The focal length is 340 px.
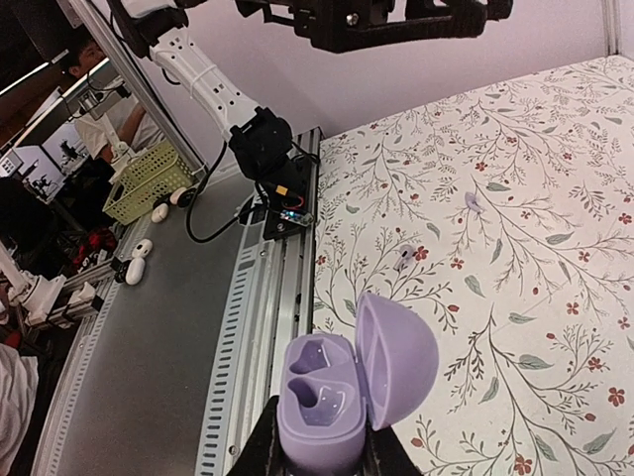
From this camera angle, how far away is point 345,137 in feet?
2.054

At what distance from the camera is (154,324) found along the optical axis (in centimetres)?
49.3

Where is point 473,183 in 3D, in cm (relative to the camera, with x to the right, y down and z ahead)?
(20.2, -6.8, 40.4)

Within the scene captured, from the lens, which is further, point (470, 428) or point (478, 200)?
point (478, 200)

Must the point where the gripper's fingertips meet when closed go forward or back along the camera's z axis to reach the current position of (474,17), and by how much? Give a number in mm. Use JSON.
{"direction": "forward", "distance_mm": 23}

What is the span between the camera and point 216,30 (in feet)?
1.830

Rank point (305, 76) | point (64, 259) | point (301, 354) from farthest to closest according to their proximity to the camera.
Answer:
point (64, 259) → point (305, 76) → point (301, 354)

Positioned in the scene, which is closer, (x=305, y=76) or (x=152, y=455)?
(x=152, y=455)

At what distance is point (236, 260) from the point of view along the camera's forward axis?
50.7cm

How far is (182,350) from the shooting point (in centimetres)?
42.6

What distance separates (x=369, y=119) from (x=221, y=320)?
502 mm

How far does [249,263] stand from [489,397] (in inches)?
14.37

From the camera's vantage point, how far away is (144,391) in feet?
1.320

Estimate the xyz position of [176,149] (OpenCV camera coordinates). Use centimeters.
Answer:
(-32.2, -19.9, 71.2)

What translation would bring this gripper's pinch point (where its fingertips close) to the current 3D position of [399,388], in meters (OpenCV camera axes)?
(0.016, -0.019, -0.027)

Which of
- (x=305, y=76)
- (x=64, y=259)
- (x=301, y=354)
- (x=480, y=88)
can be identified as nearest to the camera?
(x=301, y=354)

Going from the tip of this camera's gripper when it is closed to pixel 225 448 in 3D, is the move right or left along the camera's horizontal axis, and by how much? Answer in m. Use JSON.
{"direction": "left", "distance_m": 0.099}

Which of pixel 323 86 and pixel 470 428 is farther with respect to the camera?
pixel 323 86

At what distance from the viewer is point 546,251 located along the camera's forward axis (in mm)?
295

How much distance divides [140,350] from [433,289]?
44.2cm

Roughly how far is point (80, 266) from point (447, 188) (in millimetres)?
1370

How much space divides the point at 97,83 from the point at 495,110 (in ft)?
2.961

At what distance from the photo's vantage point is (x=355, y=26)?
0.475 feet

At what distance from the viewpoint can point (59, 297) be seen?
2.434ft

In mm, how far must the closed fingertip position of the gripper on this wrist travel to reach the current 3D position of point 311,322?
286

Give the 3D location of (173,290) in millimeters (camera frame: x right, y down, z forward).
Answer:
(-243, 91, 532)

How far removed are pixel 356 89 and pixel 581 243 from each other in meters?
0.513
